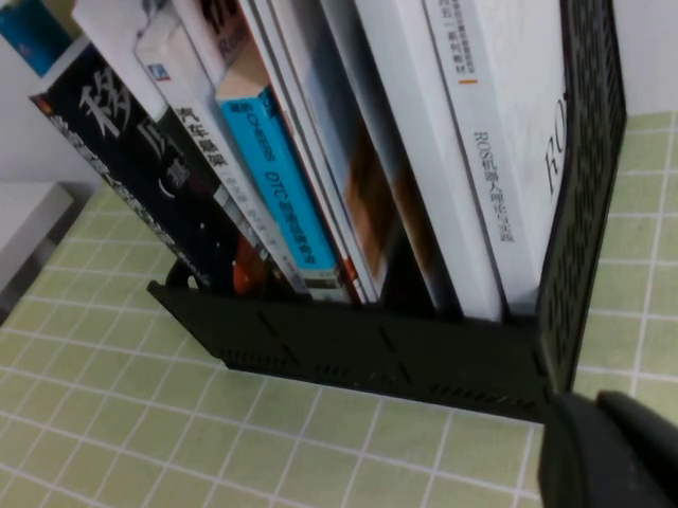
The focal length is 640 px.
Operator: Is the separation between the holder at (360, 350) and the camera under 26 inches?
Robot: yep
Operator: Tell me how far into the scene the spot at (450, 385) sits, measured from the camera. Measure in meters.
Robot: 0.378 meters
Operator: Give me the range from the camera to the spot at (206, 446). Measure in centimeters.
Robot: 46.2 centimeters
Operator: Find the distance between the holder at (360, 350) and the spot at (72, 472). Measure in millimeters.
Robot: 270 millimeters
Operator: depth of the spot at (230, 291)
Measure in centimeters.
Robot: 42.6 centimeters
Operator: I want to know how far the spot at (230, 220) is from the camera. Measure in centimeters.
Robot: 41.8 centimeters
